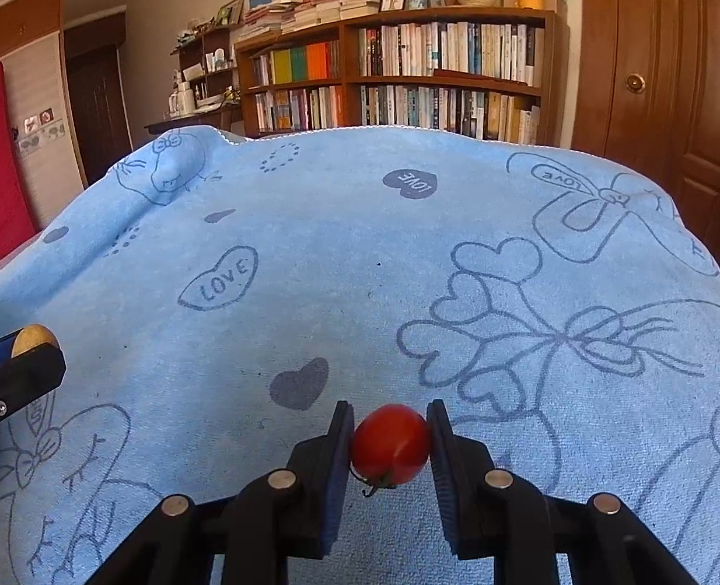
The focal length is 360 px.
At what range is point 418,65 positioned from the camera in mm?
1131

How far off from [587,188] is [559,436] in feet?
1.184

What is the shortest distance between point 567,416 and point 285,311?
0.607 ft

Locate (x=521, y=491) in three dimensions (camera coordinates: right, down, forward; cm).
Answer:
(3.6, 4.5, 6.6)

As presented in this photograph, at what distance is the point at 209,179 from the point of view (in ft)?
1.517

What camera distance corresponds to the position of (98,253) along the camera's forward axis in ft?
1.058

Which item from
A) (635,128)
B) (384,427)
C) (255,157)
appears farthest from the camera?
(635,128)

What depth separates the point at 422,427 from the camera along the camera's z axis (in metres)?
0.105

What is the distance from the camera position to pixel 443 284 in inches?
9.71

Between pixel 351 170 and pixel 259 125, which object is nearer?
pixel 351 170

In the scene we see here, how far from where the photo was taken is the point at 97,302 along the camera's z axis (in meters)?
0.266

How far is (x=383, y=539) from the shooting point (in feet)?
0.397

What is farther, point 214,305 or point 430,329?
point 214,305

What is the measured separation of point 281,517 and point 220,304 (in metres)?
0.205

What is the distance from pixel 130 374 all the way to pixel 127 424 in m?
0.041

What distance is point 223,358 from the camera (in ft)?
0.683

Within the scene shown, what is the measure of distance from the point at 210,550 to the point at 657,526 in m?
0.183

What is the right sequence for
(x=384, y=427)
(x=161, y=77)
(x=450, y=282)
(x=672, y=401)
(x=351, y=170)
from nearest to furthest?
(x=384, y=427) → (x=672, y=401) → (x=450, y=282) → (x=351, y=170) → (x=161, y=77)

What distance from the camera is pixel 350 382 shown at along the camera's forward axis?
7.46 inches

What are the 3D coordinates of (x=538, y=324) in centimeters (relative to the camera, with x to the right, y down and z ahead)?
(11.3, 1.9, 20.8)

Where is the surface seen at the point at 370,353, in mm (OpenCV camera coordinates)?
(6, 35, 204)

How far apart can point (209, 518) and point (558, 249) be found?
301mm

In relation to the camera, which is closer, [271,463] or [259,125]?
[271,463]
